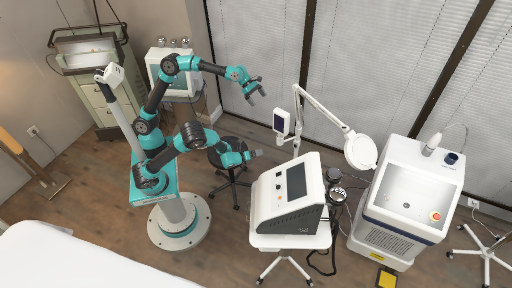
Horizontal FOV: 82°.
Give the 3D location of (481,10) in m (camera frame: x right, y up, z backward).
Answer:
(1.245, 0.737, -1.641)

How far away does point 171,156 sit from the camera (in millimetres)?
1482

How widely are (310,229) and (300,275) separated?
0.870 meters

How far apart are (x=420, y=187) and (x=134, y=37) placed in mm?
2719

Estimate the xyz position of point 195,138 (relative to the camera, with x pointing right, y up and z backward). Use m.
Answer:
(-0.275, 0.025, -1.349)

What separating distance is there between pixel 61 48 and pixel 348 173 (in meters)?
2.688

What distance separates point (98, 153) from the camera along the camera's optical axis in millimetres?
3099

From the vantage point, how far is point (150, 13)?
253.1 centimetres

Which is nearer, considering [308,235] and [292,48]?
[308,235]

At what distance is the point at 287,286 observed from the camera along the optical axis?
2.210 meters

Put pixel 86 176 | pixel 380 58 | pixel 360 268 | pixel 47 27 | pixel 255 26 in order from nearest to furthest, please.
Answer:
pixel 380 58 < pixel 360 268 < pixel 255 26 < pixel 47 27 < pixel 86 176

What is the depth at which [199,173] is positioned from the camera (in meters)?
2.894

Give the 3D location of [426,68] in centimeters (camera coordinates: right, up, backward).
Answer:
(116.7, 51.7, -203.5)

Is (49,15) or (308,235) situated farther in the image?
(49,15)

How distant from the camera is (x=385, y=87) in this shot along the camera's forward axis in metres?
2.274

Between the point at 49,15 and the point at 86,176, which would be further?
the point at 86,176

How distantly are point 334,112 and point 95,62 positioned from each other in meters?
2.070

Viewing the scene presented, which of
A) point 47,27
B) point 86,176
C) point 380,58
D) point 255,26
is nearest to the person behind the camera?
point 380,58

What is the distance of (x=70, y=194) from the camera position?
9.144 feet

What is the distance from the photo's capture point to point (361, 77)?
2311mm

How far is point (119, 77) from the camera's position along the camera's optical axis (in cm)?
137.1

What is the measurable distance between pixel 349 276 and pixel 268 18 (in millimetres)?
2070

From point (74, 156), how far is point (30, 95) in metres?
0.718
